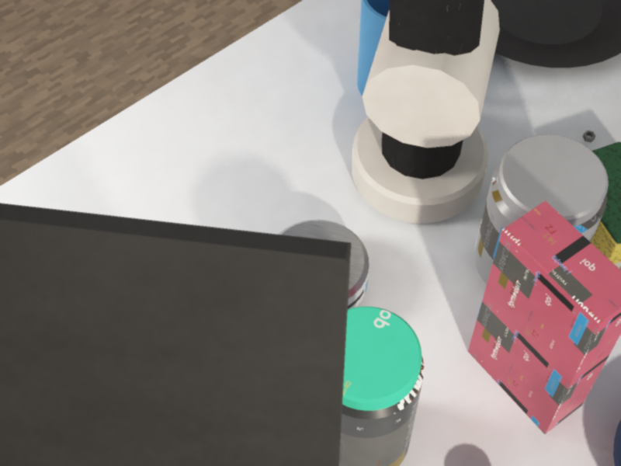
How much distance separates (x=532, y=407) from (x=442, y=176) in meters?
0.21

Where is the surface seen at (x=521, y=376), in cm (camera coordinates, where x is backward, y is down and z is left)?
(-72.6, 10.7, -15.7)

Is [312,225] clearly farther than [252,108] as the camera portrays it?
No

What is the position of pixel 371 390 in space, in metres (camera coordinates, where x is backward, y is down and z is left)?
(-0.611, 0.098, -0.038)

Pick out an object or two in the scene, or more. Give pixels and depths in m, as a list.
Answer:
- box (547, 316): 0.648 m

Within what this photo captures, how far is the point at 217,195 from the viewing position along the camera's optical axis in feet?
2.86

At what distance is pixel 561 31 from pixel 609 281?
0.44m

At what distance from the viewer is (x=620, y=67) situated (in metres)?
0.96

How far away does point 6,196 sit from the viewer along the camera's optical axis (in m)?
0.87

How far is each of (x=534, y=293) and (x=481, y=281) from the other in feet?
0.57

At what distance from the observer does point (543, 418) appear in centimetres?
73.1

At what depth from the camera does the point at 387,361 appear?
2.041 feet

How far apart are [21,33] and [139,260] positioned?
1.83 meters

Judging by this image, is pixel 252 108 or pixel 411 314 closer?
pixel 411 314

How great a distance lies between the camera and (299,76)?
95.2 cm

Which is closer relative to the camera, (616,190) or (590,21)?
(616,190)

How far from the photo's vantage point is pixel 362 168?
2.773ft

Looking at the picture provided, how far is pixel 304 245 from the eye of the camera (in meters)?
0.31
